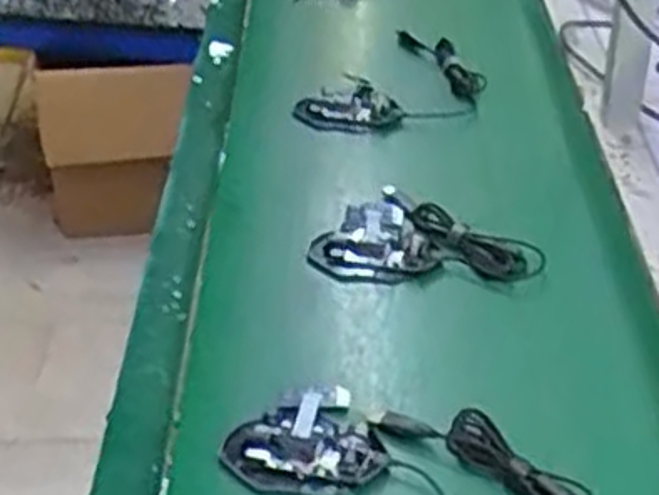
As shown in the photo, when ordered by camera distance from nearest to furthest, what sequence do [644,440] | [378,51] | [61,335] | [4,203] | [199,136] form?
1. [644,440]
2. [199,136]
3. [378,51]
4. [61,335]
5. [4,203]

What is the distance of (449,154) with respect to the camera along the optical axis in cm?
104.5

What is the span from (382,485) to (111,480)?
191mm

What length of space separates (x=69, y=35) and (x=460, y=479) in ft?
4.530

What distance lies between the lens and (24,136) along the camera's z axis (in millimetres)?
2225

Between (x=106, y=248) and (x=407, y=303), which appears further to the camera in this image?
(x=106, y=248)

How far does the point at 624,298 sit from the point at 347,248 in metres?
0.242

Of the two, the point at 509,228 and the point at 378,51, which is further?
the point at 378,51

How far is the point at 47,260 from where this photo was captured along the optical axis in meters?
2.019

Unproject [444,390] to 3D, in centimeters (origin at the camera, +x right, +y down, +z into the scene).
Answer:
(8.7, 10.9, 80.4)

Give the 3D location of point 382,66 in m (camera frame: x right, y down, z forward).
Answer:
(0.061, -0.210, 1.201)

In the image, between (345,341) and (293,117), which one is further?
(293,117)

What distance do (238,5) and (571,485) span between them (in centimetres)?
78.9

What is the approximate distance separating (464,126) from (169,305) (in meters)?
0.387

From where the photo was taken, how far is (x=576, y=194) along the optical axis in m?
0.994

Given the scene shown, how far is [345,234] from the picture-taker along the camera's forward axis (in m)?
0.940

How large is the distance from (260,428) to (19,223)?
149.5 cm

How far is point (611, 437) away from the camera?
763mm

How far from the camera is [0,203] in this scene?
85.79 inches

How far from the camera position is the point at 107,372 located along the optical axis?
5.737 feet

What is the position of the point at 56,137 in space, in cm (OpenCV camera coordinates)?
(-47.0, -18.9, 181.7)

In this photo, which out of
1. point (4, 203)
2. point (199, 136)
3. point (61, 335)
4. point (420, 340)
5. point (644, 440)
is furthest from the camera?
point (4, 203)

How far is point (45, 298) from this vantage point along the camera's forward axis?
6.246ft
